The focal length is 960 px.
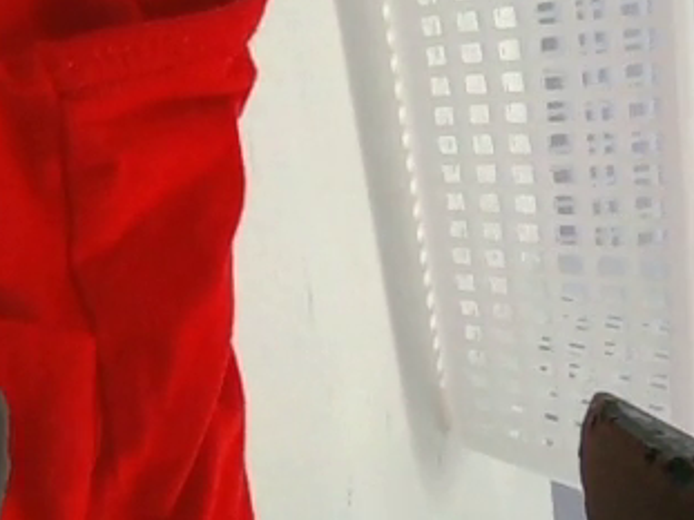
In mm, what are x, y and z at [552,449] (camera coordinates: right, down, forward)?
(76, 71, 359)

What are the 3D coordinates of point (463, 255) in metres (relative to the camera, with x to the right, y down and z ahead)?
(0.041, -0.001, 0.344)

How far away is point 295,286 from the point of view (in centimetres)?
26.4

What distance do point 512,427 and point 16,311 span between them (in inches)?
9.66

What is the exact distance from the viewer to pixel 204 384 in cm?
19.6

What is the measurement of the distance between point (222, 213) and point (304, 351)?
0.263ft

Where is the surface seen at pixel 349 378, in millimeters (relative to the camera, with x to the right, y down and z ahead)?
(0, 37, 296)

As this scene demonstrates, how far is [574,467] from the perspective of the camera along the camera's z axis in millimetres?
358

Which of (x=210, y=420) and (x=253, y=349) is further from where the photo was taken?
(x=253, y=349)

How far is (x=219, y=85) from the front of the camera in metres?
0.19

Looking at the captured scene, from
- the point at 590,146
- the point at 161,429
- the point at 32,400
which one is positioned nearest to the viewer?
the point at 32,400

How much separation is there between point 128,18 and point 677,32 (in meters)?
0.16

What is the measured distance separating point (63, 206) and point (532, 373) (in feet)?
0.72

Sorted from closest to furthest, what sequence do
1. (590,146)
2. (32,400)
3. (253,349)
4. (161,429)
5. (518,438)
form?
(32,400)
(161,429)
(253,349)
(590,146)
(518,438)

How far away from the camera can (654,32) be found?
276mm

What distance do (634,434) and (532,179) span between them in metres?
0.20

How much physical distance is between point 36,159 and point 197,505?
3.12 inches

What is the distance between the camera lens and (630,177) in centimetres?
29.5

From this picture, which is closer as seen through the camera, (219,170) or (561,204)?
(219,170)

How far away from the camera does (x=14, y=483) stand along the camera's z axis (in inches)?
6.19

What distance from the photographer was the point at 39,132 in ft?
0.53

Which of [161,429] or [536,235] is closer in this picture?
[161,429]

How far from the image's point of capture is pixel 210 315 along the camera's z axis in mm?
194
